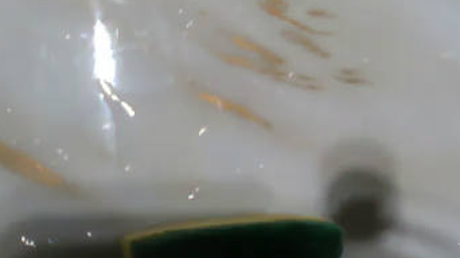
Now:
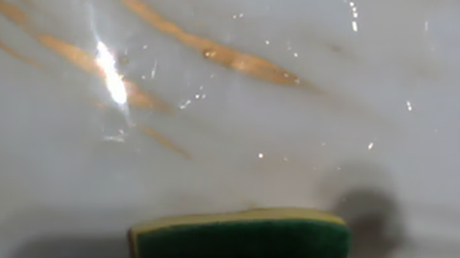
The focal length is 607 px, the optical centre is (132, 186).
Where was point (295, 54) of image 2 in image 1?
[63, 157]
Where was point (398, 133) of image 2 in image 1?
hidden
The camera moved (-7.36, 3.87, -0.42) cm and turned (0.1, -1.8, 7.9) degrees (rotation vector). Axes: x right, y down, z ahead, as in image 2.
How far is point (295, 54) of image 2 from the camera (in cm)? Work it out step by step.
Same point in image 1: (63, 157)
Lens distortion: small
With the camera's turn undone = (63, 157) rotated by (-0.1, 1.8, -7.9) degrees = (79, 167)
Shift in x = 79 - 295 = -216 px
Pixels from centre = 79 - 132 = -53 px
Depth = (focal length · move right - pixels from centre · move ahead) / shift = (607 · (-7.36) - (-53) · (-0.42)) / (-216) = (-4467.52 - 22.26) / (-216) = -4489.78 / (-216) = 20.8 cm
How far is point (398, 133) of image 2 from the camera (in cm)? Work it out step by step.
Same point in image 1: hidden, so can't triangulate
Depth ≈ 21.2 cm
